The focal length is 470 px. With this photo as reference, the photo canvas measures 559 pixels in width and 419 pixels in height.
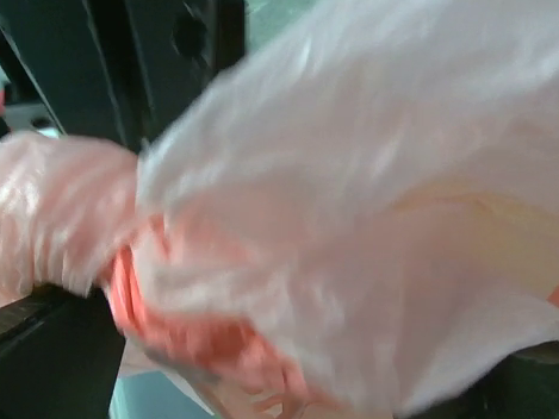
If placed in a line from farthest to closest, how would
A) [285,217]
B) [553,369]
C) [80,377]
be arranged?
[80,377] > [285,217] > [553,369]

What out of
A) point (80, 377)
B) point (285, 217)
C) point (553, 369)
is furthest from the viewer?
point (80, 377)

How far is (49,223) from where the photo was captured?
95 mm

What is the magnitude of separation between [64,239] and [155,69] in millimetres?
41

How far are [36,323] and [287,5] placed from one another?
1.246 feet

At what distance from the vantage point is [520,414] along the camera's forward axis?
63mm

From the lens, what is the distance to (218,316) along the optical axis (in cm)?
8.4

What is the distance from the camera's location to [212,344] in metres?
0.085

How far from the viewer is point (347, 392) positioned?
79mm

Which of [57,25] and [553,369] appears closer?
[553,369]

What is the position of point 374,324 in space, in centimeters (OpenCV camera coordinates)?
(1.6, 2.0, 8.1)

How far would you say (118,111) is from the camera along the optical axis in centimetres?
10.2

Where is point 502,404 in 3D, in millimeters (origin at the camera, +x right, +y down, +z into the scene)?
(32, 28, 68)

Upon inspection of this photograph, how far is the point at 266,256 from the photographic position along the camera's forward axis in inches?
3.28

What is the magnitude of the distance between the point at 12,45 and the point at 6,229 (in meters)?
0.038

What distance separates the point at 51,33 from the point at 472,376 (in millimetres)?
100

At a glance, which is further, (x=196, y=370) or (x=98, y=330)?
(x=98, y=330)

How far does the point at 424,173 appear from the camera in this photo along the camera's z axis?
8.3 cm

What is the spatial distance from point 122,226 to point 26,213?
2.2cm

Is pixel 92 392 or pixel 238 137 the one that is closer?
pixel 238 137

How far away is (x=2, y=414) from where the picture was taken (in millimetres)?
75

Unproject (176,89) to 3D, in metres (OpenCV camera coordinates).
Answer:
(-0.023, -0.027, 0.103)
